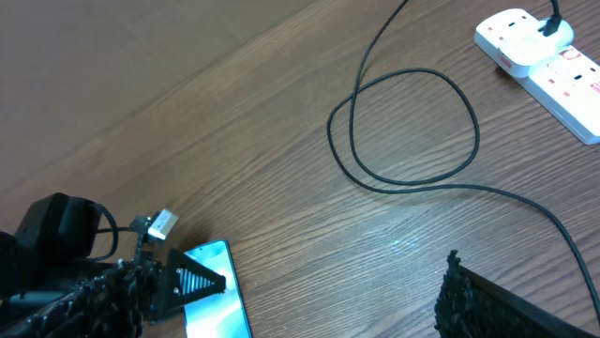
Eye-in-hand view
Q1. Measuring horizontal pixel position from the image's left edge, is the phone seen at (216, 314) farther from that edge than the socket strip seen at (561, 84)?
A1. no

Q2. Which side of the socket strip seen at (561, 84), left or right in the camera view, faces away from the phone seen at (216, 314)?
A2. right

